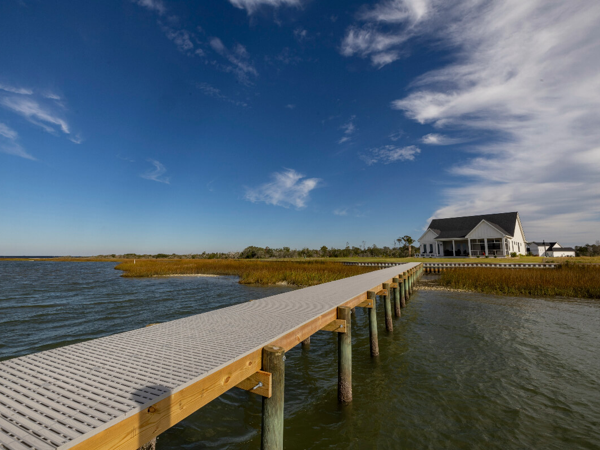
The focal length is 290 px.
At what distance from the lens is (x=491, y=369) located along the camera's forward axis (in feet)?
22.9

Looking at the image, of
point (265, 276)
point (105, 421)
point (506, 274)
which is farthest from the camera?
point (265, 276)

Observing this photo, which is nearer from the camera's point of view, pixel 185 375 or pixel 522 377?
pixel 185 375

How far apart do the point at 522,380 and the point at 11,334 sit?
47.0 ft

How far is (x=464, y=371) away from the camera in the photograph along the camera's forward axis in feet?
22.5

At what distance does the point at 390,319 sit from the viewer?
10308 millimetres

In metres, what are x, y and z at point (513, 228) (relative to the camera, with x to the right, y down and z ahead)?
(28.68, 0.60, 40.80)

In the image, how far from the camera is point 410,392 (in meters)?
5.95

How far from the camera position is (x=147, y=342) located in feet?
13.1

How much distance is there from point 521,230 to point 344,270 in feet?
122

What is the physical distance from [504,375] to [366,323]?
17.3 ft

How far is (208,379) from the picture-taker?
2696 millimetres

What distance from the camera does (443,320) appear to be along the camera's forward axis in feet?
37.4

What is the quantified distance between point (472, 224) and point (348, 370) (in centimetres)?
4453

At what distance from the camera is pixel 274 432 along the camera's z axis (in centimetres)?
338

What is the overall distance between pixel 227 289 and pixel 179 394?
17956 mm

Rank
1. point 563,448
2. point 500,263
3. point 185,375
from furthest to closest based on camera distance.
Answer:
1. point 500,263
2. point 563,448
3. point 185,375

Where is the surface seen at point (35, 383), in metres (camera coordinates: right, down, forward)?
(-2.40, 1.45, 2.57)

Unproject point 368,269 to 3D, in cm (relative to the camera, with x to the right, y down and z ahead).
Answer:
(582, 392, 2563)

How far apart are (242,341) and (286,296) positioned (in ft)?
15.5

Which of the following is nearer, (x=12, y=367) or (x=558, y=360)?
(x=12, y=367)

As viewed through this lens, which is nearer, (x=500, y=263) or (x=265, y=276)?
(x=265, y=276)

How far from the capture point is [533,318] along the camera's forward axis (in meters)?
11.6
